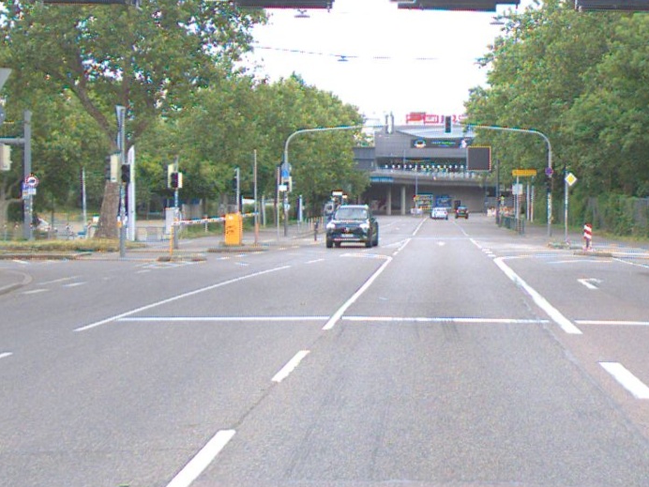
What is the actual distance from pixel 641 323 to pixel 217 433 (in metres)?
11.8

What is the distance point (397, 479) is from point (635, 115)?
218ft

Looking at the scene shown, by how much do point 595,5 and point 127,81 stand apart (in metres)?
36.6

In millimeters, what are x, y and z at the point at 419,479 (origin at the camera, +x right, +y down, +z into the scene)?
(537, 1269, 8544)

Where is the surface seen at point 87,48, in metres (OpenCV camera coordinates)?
(-9.13, -7.22, 59.61)

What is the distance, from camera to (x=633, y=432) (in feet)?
34.6

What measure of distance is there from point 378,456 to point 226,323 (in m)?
11.4

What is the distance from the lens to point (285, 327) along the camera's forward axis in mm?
19749

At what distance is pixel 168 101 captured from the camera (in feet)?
195

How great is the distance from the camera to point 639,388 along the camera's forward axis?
13083 mm

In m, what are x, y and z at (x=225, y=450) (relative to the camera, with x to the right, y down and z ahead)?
(-0.62, 1.24, 9.68)

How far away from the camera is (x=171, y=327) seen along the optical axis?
20.1 m

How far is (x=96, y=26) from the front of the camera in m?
54.8

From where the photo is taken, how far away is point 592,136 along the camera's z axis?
75659 millimetres

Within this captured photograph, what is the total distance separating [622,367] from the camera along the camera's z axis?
49.1 ft

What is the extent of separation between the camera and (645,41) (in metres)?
73.2
